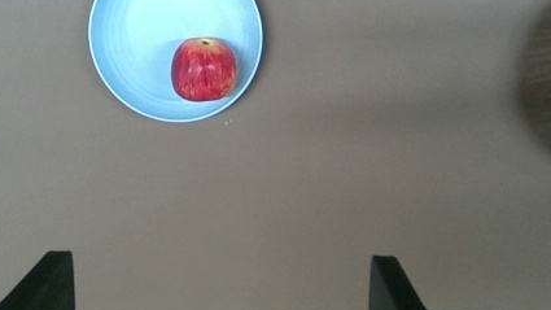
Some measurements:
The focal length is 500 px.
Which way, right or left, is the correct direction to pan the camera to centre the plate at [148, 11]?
left
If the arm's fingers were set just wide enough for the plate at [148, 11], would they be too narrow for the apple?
no
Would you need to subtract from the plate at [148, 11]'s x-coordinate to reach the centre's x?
no
